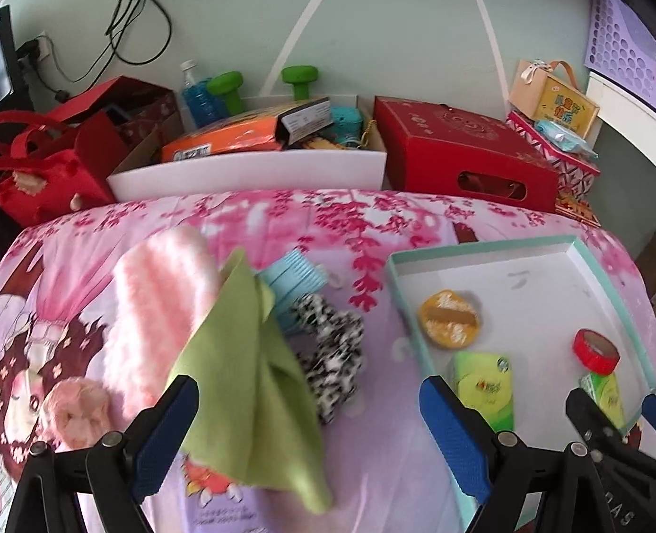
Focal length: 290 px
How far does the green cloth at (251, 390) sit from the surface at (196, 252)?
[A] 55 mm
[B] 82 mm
[B] 82 mm
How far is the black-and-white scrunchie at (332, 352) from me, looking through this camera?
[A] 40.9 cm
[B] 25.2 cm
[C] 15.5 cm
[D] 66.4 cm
[C] 15.5 cm
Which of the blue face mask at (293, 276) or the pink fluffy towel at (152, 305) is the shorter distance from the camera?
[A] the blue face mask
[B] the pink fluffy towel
[B] the pink fluffy towel
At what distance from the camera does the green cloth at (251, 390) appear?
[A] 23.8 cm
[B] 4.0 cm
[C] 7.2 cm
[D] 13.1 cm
[D] 13.1 cm
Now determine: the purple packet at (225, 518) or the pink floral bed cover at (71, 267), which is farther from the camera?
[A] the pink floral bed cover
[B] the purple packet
[A] the pink floral bed cover
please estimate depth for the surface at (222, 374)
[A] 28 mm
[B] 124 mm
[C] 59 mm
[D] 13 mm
[B] 124 mm
